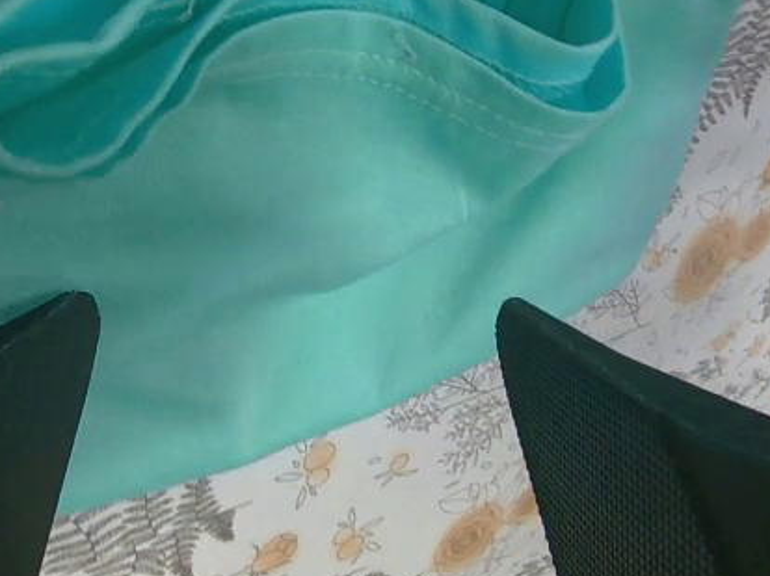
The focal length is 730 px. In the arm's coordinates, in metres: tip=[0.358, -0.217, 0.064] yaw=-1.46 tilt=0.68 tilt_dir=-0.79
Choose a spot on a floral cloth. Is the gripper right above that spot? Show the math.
Floral cloth: at (384, 539)
Spot straight below the gripper: (232, 256)
Offset right in the picture ≈ 0.076 m
Offset up in the picture ≈ -0.170 m
Picture right, in the arm's axes = (cos(yaw), sin(yaw)) = (cos(-1.46), sin(-1.46)) = (0.111, -0.994)
Picture up, in the arm's axes = (-sin(yaw), cos(yaw)) = (0.994, 0.111)
Move = offset right × picture right + offset up × picture up = 0.076 × (0.111, -0.994) + (-0.170) × (0.994, 0.111) = (-0.161, -0.094) m
New position = tip + move = (0.358, -0.217) + (-0.161, -0.094) = (0.197, -0.311) m
Length of the move = √((-0.161)² + (-0.094)²) = 0.186 m
Lined up (within 0.02 m)? 0.186 ≥ 0.02, so no
